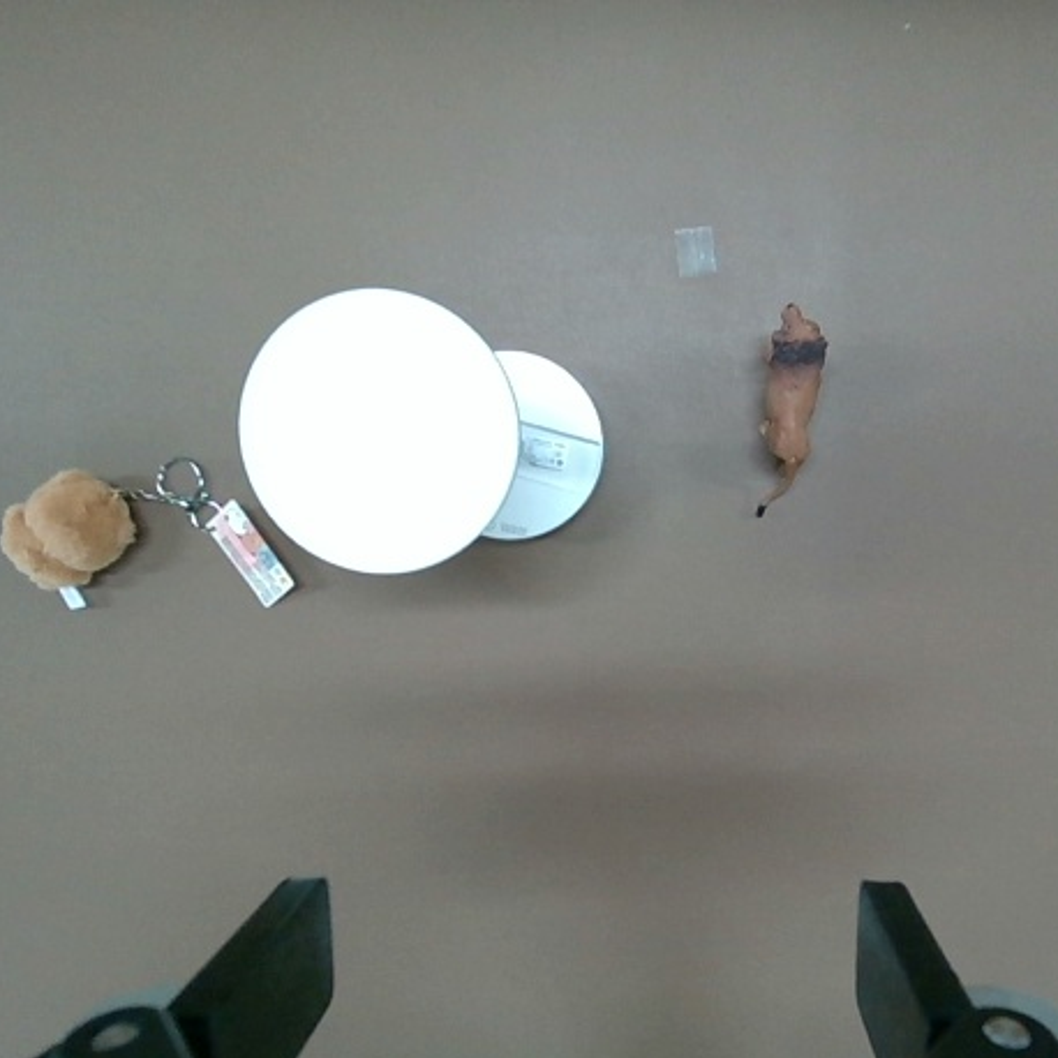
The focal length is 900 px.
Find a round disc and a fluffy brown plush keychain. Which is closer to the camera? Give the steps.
Round disc: at (375, 433), depth ≈ 37.2 cm
Fluffy brown plush keychain: at (68, 530), depth ≈ 55.8 cm
Depths: 37.2 < 55.8
Answer: round disc
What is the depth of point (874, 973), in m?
0.137
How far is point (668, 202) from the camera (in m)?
0.577
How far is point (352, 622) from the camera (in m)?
0.607
